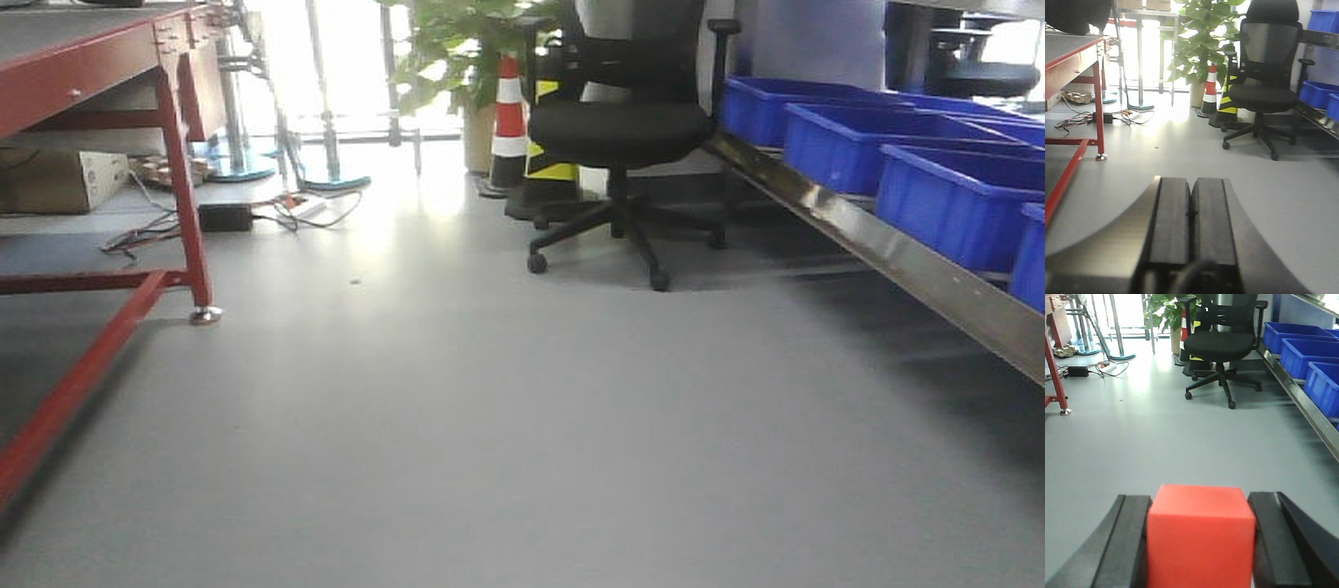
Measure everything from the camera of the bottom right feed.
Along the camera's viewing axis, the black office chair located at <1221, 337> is 2.25 m out.
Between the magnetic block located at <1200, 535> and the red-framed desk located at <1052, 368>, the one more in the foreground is the magnetic block.
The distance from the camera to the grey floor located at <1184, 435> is 1.97 m.
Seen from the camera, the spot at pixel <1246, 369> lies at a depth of 2.83 m.
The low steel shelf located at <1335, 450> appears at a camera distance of 1.33 m.
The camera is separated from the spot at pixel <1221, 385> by 2.55 m.
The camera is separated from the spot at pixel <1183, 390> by 2.54 m.
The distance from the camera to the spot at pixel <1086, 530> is 1.37 m.
